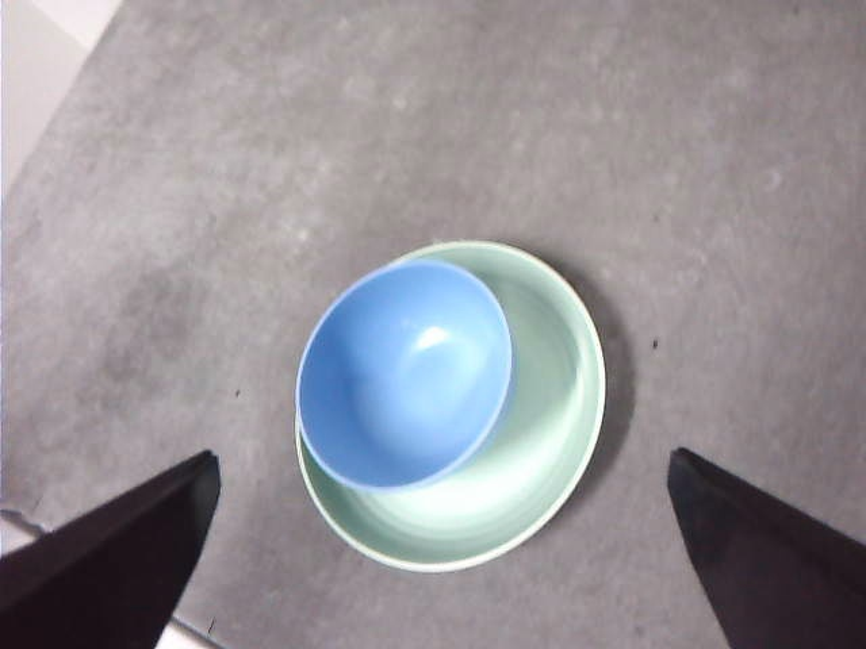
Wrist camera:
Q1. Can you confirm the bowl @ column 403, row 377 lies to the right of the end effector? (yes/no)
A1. no

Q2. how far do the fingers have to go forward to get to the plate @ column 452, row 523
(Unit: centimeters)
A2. 18.4 cm

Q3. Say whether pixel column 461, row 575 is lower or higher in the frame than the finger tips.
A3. lower

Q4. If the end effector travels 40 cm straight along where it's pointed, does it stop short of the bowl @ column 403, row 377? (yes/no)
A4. no

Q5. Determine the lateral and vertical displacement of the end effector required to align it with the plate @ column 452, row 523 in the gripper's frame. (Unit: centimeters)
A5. 0.4 cm right; 16.5 cm down

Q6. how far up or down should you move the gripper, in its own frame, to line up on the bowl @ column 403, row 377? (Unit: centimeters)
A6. 10.5 cm down

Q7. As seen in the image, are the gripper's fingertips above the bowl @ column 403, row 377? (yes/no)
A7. no

